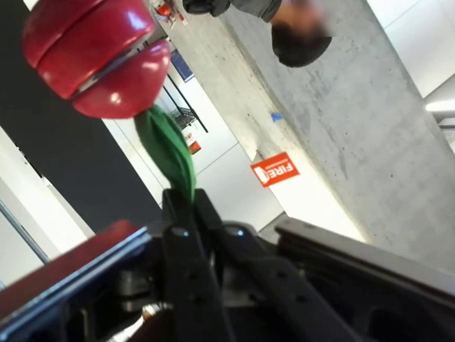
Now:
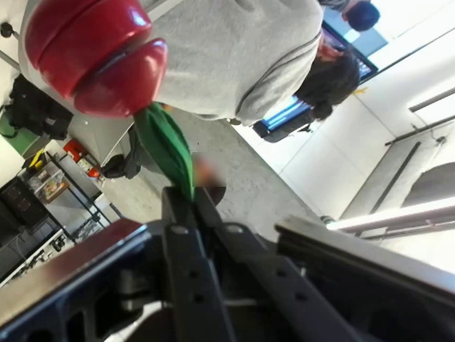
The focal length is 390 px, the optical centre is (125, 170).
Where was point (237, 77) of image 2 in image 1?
out of view
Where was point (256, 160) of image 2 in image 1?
[365, 14]
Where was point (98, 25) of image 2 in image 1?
moved
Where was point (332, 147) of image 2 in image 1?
[444, 15]
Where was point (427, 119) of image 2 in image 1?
out of view
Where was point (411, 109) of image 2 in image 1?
out of view
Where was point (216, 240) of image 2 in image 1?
on the gripper
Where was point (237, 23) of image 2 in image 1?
out of view
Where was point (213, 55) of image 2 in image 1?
out of view
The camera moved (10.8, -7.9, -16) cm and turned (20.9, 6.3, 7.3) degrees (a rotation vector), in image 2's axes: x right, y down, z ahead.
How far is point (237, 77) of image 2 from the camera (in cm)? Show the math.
Match in image 1: out of view, so can't triangulate
Depth ≈ 101.0 cm
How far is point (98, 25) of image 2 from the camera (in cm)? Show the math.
Match in image 1: it moved, so can't triangulate
Depth ≈ 14.5 cm
